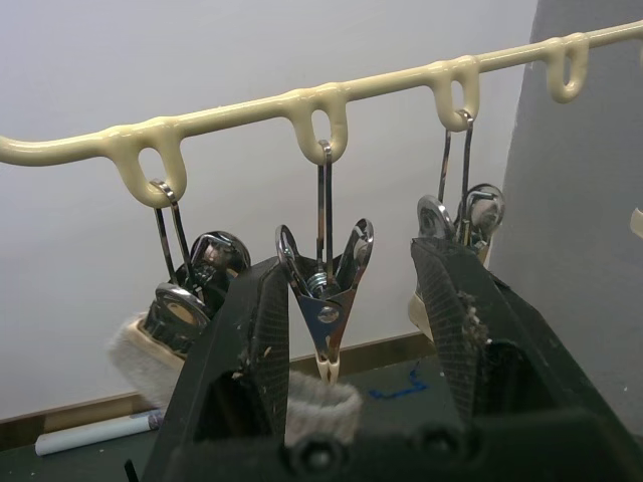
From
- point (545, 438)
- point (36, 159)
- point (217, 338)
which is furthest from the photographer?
point (36, 159)

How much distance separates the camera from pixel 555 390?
0.202 ft

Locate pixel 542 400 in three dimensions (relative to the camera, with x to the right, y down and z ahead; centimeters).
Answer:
(3.5, 2.7, 6.3)

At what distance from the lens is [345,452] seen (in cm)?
5.4

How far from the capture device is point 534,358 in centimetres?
6.4

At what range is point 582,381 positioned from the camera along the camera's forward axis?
62 mm

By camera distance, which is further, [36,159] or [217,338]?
[36,159]

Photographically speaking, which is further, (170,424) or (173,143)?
(173,143)

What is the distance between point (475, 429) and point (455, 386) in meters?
0.022

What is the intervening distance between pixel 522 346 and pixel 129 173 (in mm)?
119

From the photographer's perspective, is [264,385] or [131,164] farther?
[131,164]

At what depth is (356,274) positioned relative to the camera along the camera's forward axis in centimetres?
12.3

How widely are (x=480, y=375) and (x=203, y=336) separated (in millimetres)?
50

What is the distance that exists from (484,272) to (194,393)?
2.30 inches

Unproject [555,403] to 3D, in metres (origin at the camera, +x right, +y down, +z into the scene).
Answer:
(0.036, 0.026, 0.061)

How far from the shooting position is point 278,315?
0.290ft

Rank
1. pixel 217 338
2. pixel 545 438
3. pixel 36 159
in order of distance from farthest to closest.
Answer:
pixel 36 159
pixel 217 338
pixel 545 438

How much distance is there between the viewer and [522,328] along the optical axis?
67mm

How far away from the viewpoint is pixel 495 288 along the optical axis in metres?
0.075

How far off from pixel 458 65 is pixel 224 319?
14.1 cm

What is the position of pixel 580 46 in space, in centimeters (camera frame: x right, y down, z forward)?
(11.5, -8.5, 17.7)

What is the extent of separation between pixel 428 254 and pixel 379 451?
4.9 centimetres

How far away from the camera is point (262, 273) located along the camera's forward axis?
91 millimetres
